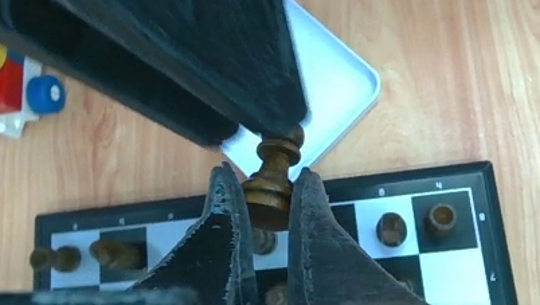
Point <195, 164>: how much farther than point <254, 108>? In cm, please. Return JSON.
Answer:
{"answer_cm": 25.3}
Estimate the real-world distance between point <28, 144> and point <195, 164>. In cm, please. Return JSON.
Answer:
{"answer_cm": 12.5}
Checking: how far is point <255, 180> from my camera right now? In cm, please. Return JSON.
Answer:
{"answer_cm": 13.2}
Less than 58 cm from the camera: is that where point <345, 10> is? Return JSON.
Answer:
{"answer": true}
